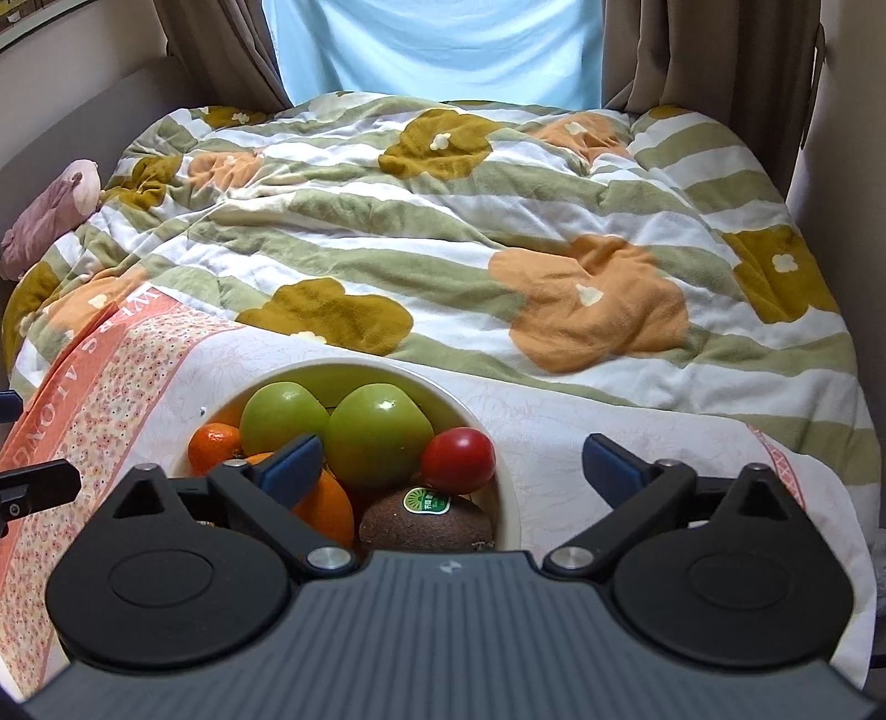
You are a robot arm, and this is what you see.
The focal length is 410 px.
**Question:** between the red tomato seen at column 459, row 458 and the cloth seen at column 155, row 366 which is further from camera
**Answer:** The cloth

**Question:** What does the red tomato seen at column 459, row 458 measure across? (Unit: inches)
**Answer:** Around 1.3 in

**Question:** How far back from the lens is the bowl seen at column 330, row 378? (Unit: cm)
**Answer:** Around 23.8 cm

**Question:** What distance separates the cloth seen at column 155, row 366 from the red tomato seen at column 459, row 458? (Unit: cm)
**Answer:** Around 29.1 cm

